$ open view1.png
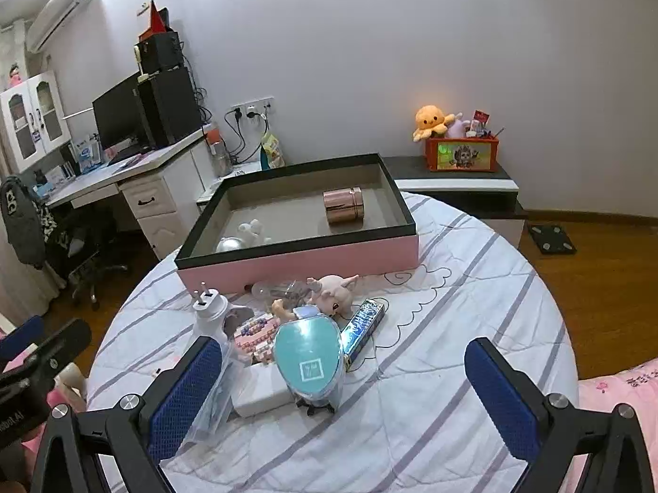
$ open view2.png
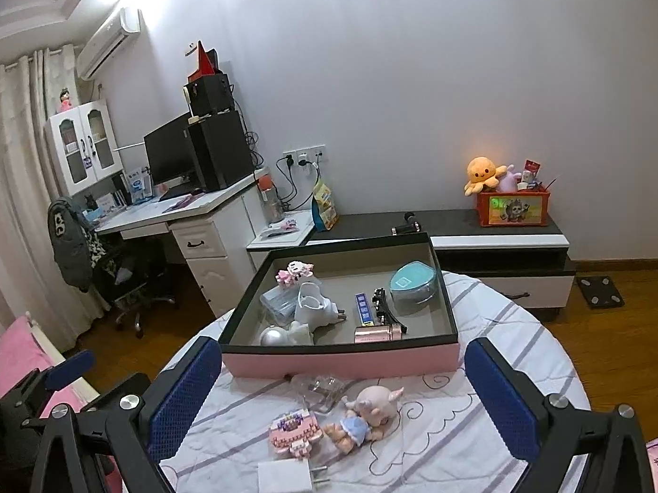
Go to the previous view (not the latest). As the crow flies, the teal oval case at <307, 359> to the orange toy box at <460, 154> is 1206 mm.
